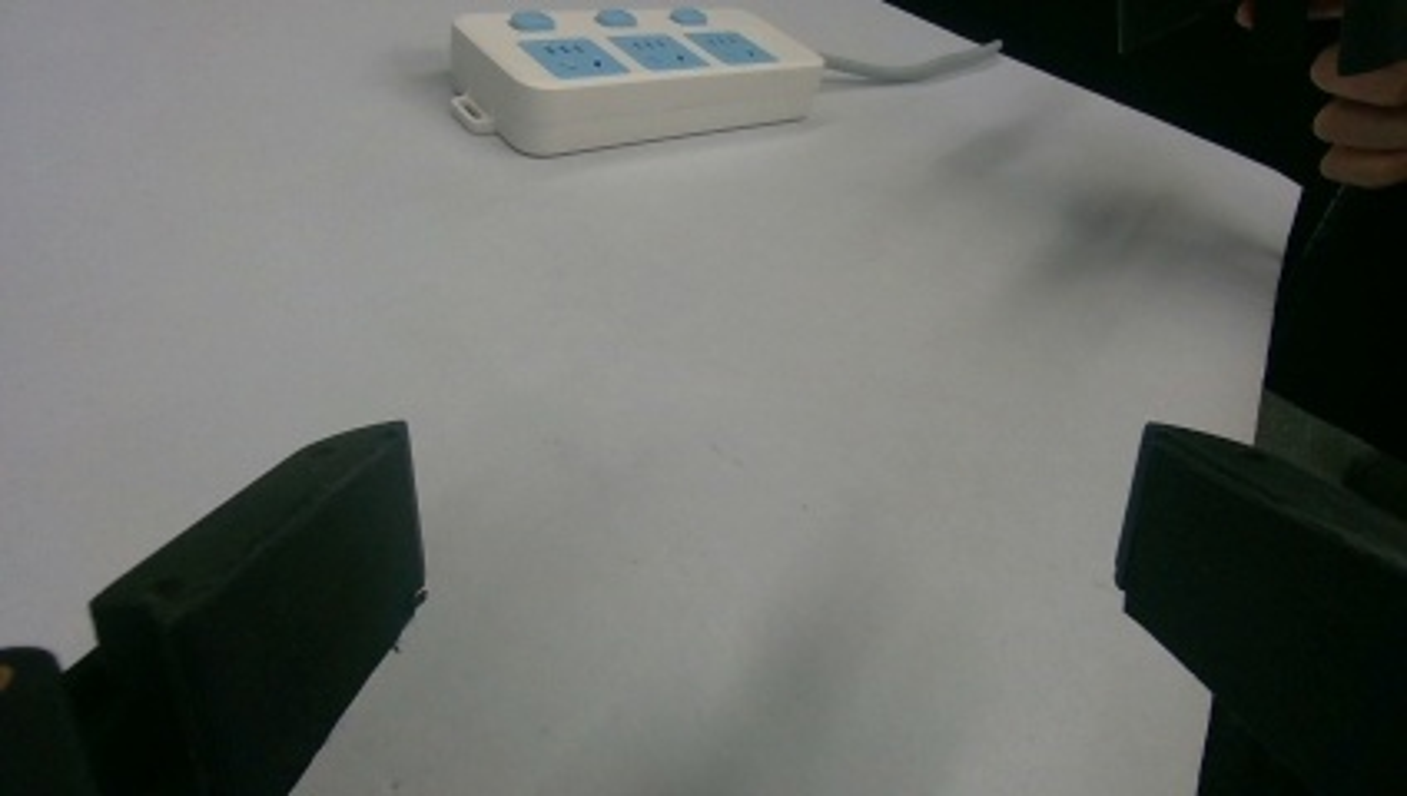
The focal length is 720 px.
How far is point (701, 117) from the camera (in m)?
0.317
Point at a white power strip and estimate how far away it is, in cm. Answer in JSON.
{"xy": [579, 81], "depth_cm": 26.9}
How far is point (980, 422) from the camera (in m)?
0.230
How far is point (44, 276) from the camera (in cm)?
18.6
